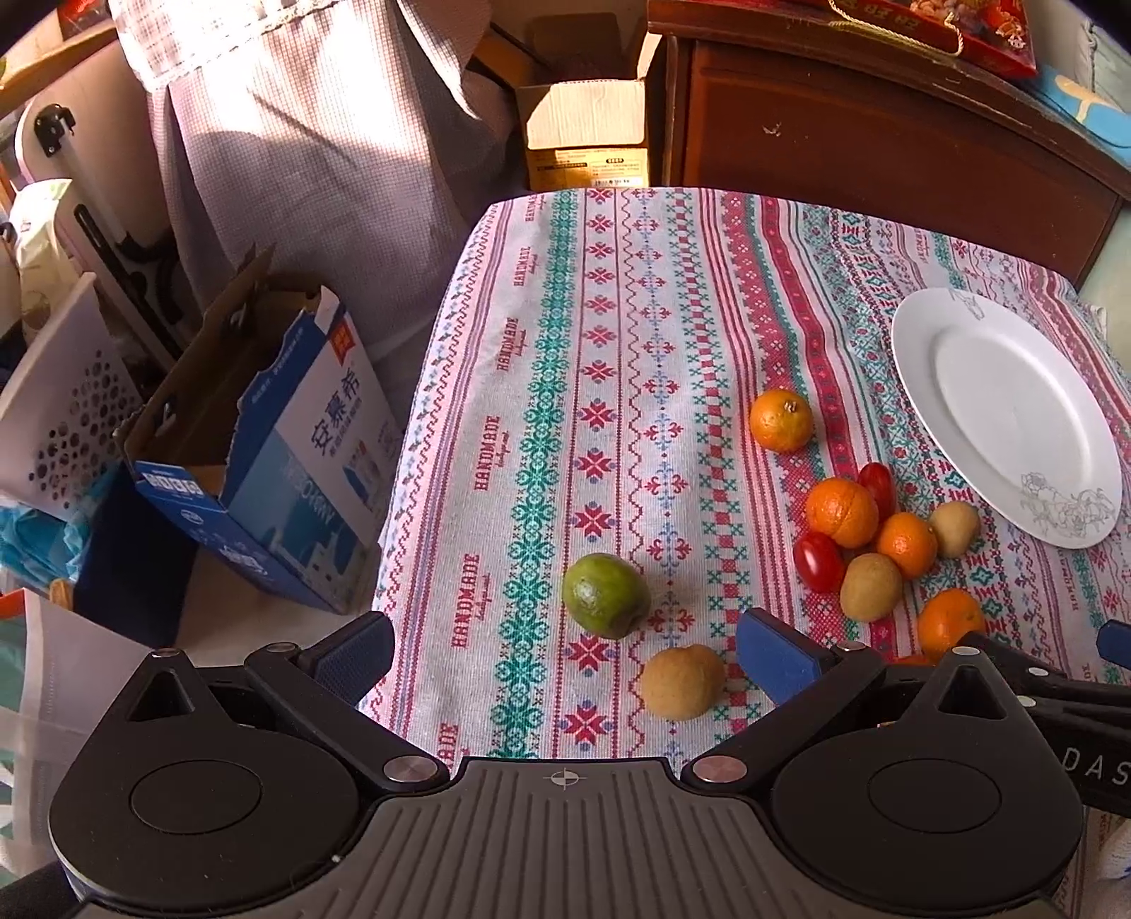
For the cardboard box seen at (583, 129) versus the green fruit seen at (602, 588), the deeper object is the cardboard box.
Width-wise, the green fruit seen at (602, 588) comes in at 30 mm.
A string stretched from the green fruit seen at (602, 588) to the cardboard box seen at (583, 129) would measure 460 mm.
